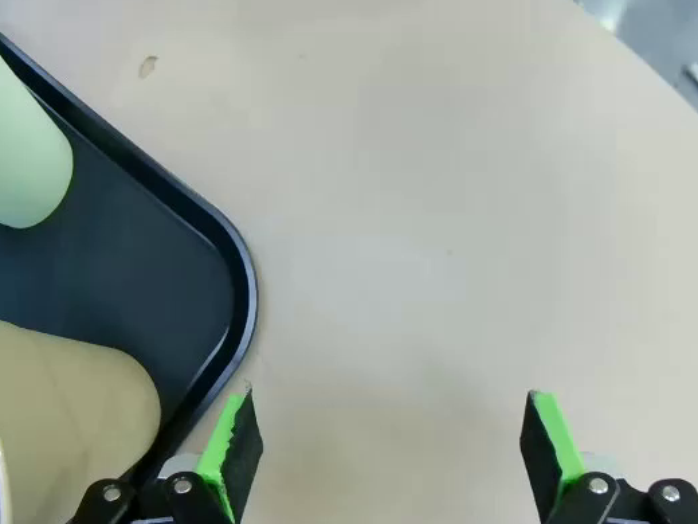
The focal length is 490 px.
Distance of the spot at (x=449, y=433) relative to the spot at (x=47, y=315) in inches?

9.1 inches

The spot at (x=665, y=93) vs the spot at (x=597, y=374): how much deeper into the scene is the first in inches?

1.6 inches

From where this photo was taken, how far away is the spot at (x=267, y=315) in inches?

9.7 inches

Quick one: depth of the spot at (x=449, y=433) in inches?

9.5 inches

Measure how far the spot at (x=665, y=93) and the spot at (x=152, y=415) are from each other. Report lengths in inches.

15.6 inches

